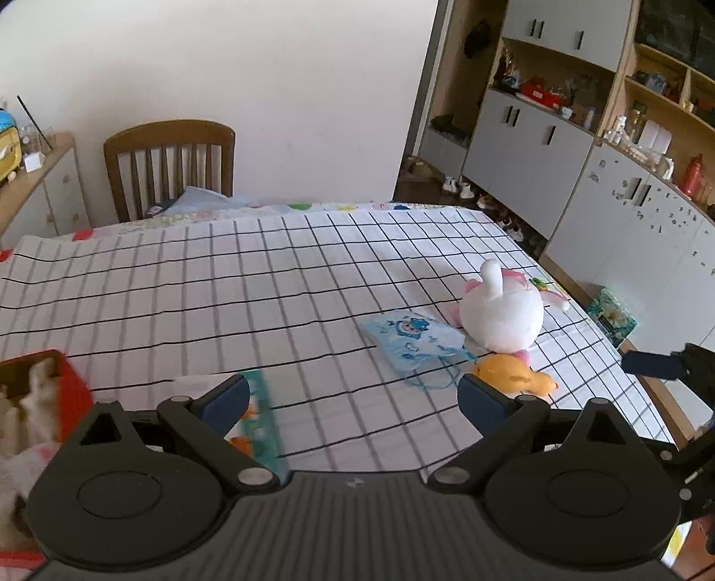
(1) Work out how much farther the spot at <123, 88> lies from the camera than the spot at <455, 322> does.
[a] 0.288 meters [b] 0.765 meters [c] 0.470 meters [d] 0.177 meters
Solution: [a] 0.288 meters
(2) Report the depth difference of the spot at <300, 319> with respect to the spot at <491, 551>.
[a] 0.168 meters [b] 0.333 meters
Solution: [b] 0.333 meters
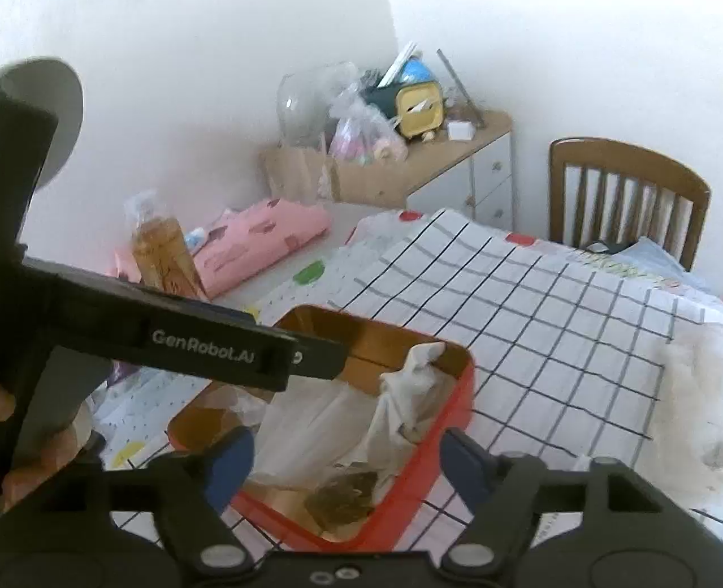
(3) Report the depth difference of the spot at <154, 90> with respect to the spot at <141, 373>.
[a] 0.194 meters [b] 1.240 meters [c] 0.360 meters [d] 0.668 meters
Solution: [a] 0.194 meters
